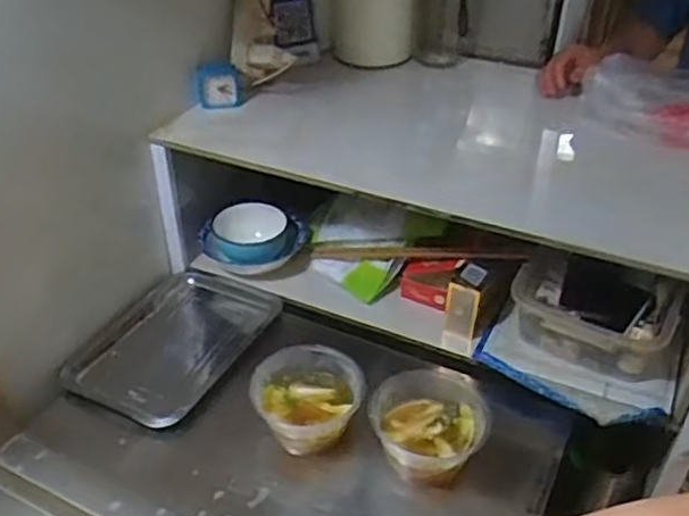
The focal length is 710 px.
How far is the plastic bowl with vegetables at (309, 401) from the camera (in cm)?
91.0
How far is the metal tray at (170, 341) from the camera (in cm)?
106.0
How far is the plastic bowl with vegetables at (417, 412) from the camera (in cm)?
87.8
